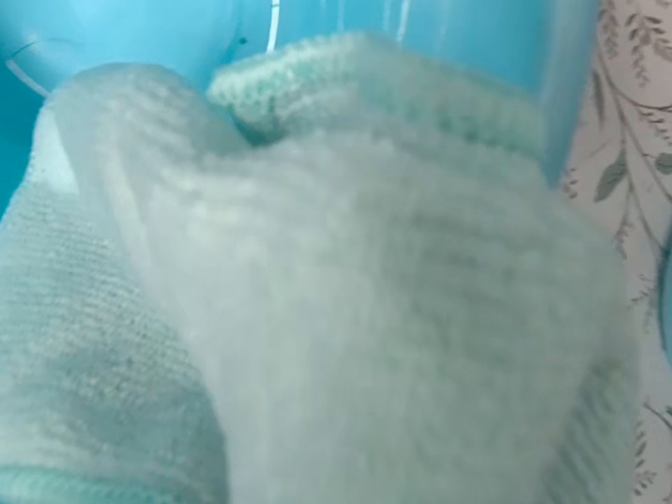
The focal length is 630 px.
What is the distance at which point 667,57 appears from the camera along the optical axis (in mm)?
410

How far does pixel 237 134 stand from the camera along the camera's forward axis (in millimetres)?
81

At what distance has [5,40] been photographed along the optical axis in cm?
19.7

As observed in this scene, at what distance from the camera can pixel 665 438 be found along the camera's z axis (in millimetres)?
453

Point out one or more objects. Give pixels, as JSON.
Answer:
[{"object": "cloth", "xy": [364, 356]}]

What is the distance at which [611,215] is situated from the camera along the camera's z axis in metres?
0.409

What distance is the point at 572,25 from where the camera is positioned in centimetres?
11.6
